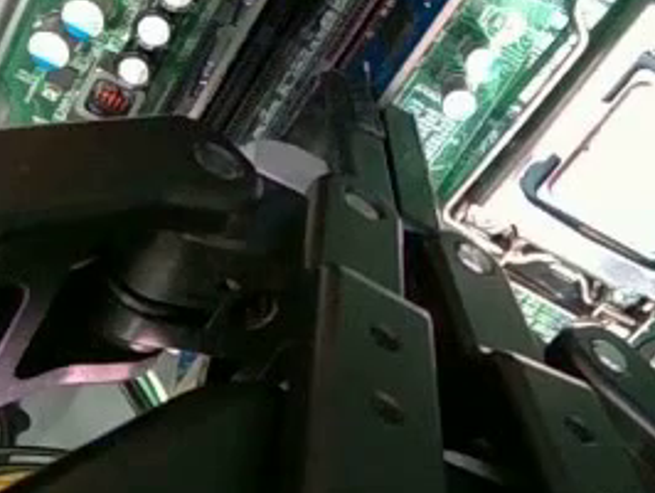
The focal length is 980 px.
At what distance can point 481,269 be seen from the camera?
13.1cm

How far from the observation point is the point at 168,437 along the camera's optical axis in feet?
0.268

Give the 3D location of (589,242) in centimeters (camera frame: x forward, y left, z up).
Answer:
(19.9, -5.3, 0.1)

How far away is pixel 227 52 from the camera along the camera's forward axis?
164 mm

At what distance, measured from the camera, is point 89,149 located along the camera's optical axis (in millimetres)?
106

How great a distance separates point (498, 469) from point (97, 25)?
0.114m

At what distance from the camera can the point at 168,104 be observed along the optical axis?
179 millimetres

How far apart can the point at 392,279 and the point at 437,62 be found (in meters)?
0.082

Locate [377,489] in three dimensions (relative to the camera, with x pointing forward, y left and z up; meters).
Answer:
(0.077, -0.004, -0.019)

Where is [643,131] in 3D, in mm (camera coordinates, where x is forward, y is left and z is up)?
(184, -59, 22)

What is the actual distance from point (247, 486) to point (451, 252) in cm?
5.8

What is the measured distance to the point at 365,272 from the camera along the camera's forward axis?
0.358ft

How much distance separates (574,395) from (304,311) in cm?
3.0

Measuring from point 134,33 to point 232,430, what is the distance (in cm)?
10.5

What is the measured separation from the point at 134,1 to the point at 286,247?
7.8cm

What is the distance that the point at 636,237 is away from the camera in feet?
0.647

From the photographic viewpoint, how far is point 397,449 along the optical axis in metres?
0.082

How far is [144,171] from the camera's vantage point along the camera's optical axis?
0.108 m
